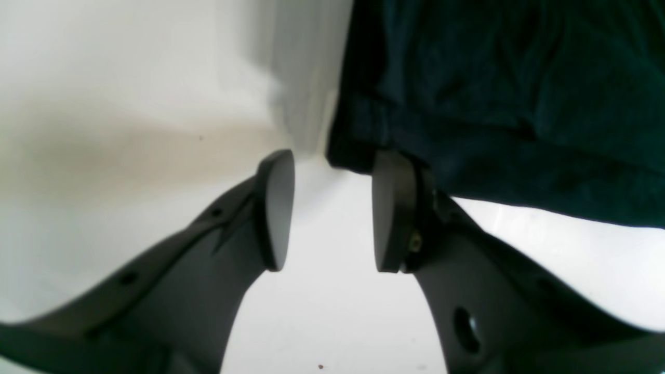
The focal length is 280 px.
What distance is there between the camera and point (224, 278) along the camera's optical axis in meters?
0.077

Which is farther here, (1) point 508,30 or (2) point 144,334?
(1) point 508,30

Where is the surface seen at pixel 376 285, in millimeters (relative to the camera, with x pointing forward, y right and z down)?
(138, 19, 47)

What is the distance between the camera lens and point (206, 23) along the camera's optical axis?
11.6 cm

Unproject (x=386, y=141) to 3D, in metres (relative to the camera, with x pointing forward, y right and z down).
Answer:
(0.123, 0.021, -0.021)

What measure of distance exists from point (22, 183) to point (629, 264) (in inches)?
12.15

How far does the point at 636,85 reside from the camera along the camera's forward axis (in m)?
0.132

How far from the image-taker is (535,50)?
0.415 feet

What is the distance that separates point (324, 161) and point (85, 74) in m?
0.103

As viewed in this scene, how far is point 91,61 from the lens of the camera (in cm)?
11.2

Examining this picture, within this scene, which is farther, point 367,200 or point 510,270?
point 367,200

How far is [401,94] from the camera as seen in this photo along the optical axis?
121mm

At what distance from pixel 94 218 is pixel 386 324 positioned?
141 millimetres

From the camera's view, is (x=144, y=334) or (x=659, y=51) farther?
(x=659, y=51)

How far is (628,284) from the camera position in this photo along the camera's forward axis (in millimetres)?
163

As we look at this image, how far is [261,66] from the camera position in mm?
120

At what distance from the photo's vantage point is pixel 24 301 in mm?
120

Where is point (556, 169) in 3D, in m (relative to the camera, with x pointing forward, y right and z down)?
(0.134, 0.104, -0.010)

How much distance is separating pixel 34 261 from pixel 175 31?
115 millimetres

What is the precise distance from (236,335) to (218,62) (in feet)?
0.404
